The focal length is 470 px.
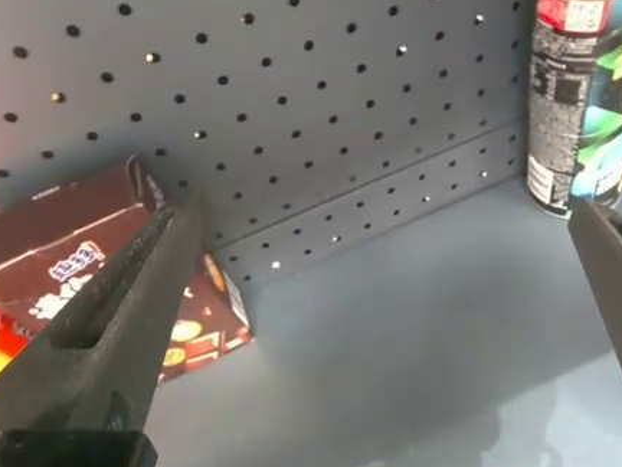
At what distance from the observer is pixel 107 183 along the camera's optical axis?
252 mm

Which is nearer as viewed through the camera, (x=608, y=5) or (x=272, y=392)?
(x=608, y=5)

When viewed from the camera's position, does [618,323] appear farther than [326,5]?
No

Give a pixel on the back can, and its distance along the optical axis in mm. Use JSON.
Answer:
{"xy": [596, 90], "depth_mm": 249}

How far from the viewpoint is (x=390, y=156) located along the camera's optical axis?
32.4cm

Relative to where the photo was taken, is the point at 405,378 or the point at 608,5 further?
the point at 405,378

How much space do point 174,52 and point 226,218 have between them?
116 mm

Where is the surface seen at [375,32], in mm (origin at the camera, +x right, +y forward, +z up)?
(37, 262, 113)

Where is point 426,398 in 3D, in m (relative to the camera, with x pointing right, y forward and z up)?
(0.072, 0.284, -0.102)

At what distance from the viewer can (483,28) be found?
0.907 feet

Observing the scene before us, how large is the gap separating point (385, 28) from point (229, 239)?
6.82 inches

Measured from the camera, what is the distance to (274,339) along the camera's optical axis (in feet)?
1.13

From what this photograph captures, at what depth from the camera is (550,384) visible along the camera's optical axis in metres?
0.27

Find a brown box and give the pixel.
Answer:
(91, 274)

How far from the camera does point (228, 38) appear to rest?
0.24 metres

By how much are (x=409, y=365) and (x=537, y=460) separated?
9.0cm

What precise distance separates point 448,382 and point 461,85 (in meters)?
0.19

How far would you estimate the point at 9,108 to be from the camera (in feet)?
0.79

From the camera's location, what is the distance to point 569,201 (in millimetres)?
315
